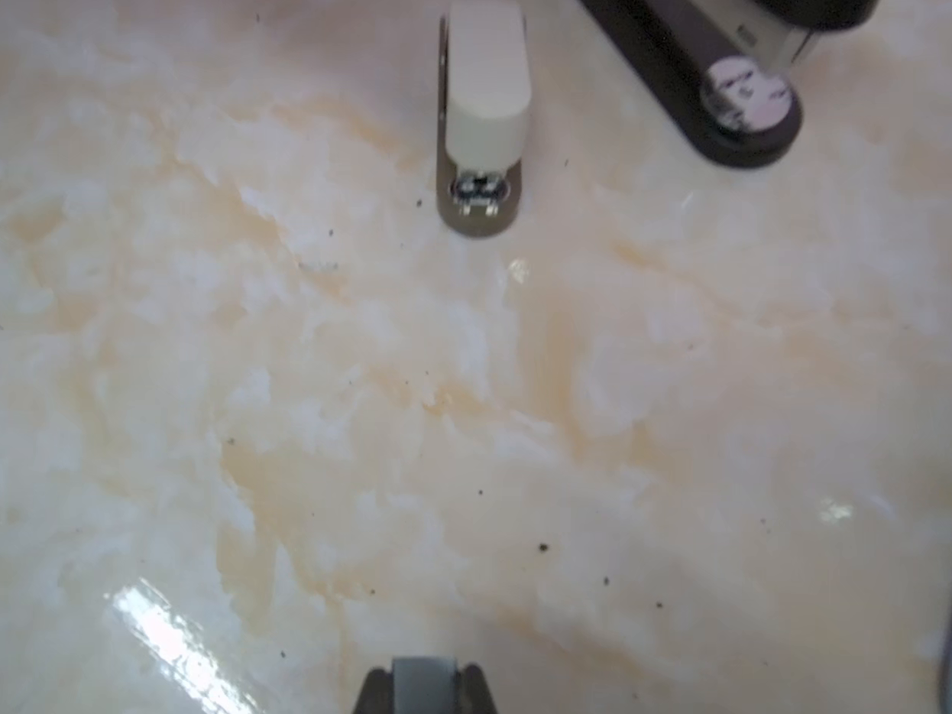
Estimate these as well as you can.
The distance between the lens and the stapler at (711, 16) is 16 cm.
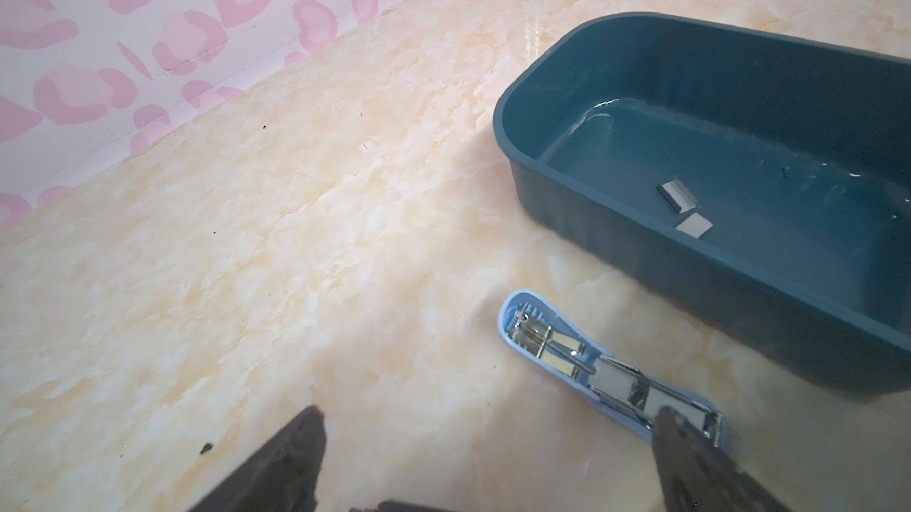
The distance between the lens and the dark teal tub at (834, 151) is 22 cm.
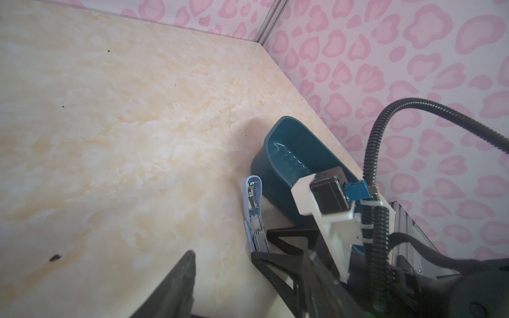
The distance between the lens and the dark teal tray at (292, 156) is 39 cm.
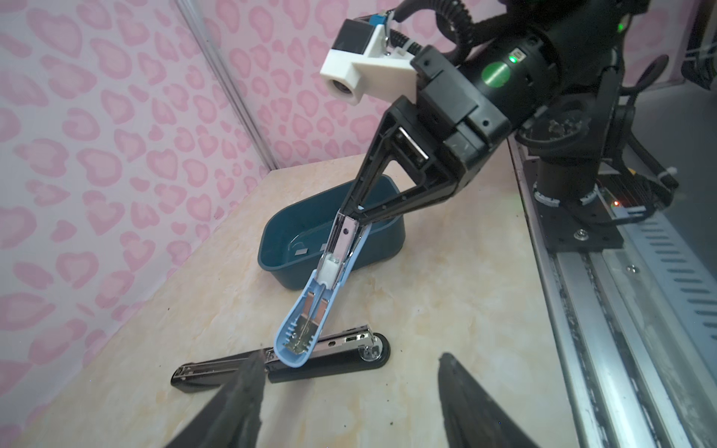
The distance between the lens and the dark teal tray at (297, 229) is 51 cm.
